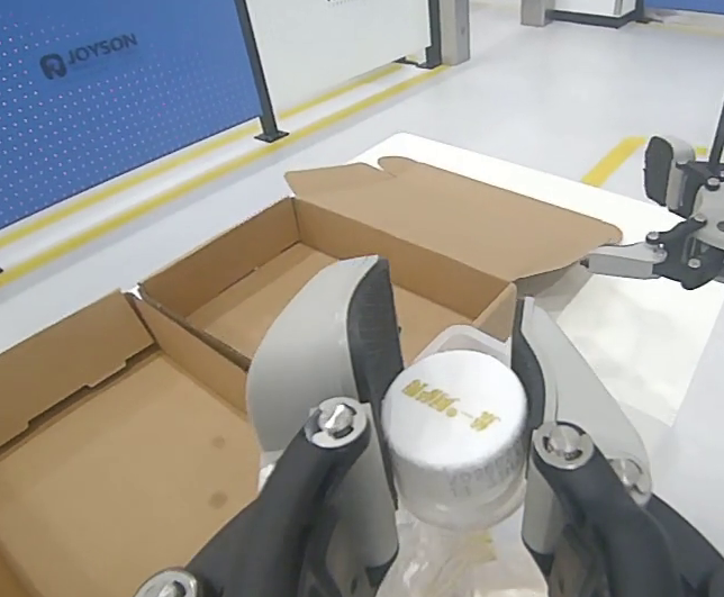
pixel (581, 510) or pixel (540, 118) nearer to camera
Pixel (581, 510).
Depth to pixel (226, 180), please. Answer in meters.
Estimated at 2.66 metres.
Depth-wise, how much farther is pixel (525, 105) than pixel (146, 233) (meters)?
Depth difference is 0.58 metres.
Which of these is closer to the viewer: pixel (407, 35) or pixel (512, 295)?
Pixel (512, 295).
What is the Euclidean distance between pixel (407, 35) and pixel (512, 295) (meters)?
My estimate is 3.40 metres.
